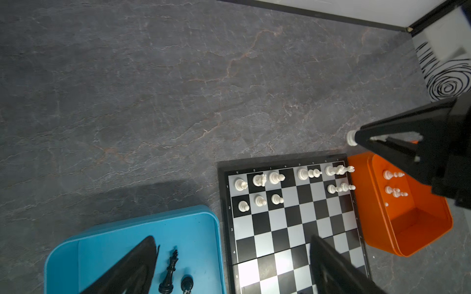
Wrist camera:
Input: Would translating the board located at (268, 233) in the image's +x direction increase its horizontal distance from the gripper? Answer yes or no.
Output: Yes
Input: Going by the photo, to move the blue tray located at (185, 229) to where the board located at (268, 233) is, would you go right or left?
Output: Right
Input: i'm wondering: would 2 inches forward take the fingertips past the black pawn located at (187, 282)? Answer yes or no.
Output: No
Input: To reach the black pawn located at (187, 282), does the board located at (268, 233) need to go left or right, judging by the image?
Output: Left
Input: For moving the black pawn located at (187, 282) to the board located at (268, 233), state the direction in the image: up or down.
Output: Up
